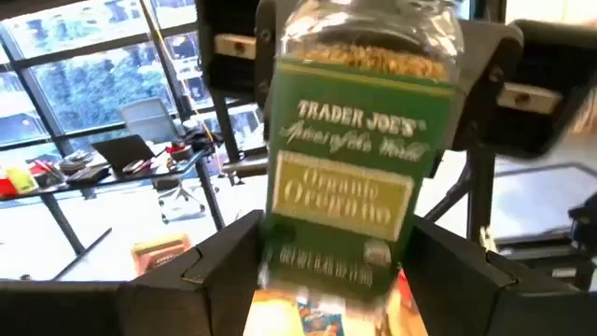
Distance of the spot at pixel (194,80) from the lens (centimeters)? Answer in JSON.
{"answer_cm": 318.9}

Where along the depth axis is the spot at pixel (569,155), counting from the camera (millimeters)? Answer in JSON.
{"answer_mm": 2762}

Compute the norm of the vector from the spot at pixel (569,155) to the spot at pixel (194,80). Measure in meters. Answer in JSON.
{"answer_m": 3.727}

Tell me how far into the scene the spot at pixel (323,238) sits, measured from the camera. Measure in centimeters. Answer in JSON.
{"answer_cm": 9.2}

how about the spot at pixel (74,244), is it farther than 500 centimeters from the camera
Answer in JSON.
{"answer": false}

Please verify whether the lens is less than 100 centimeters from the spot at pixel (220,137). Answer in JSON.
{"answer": false}

